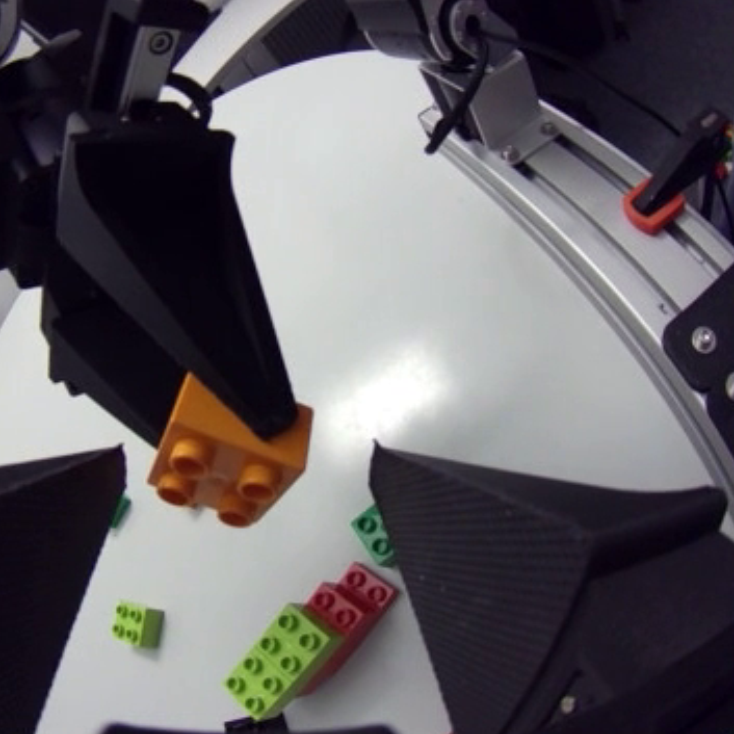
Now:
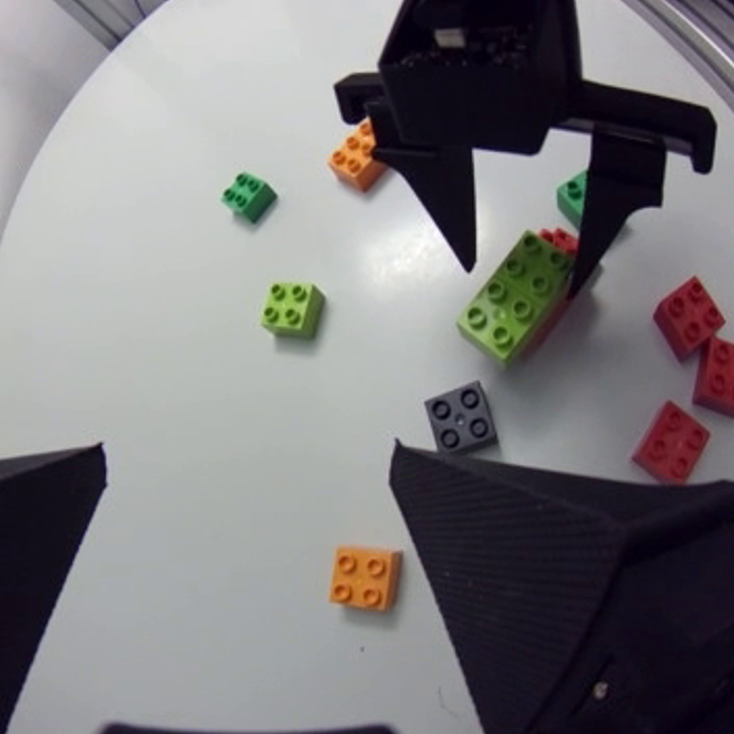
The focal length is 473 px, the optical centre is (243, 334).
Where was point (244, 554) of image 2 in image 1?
out of view
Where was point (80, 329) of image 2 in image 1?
hidden
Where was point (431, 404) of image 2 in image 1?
[225, 727]
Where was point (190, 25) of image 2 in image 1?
hidden
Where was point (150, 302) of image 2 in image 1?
hidden
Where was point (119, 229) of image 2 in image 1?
hidden
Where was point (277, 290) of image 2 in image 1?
[121, 610]
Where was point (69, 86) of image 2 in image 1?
[3, 306]
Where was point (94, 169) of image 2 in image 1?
[10, 429]
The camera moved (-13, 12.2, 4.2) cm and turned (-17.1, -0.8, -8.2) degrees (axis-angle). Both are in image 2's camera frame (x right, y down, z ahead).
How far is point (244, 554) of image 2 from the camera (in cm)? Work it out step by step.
Match in image 1: out of view, so can't triangulate
Depth: about 27.3 cm
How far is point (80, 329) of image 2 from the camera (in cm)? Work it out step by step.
Match in image 1: hidden, so can't triangulate
Depth: about 45.5 cm
